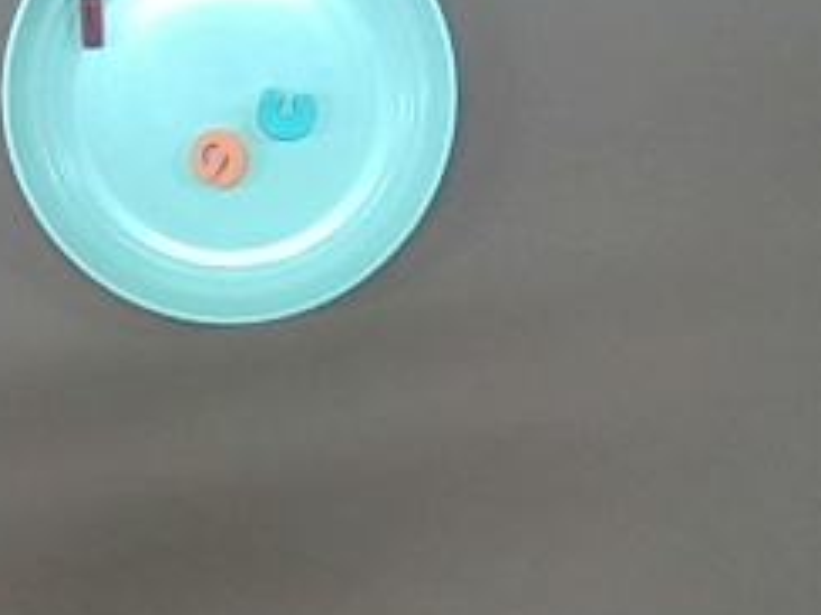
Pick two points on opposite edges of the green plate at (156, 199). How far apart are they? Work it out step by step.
Real size ≈ 19.8 cm
Edges: (1, 95), (455, 95)
Size in the image = 455 - 1 = 454 px
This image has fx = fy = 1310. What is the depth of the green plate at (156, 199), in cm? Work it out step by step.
Depth = focal length * real size / size in the image = 1310 * 19.8 / 454 = 57.1 cm
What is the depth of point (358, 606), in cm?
63.7
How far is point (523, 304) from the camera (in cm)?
61.3
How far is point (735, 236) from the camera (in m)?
0.61
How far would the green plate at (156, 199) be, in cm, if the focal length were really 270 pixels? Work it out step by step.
Depth = focal length * real size / size in the image = 270 * 19.8 / 454 = 11.8 cm
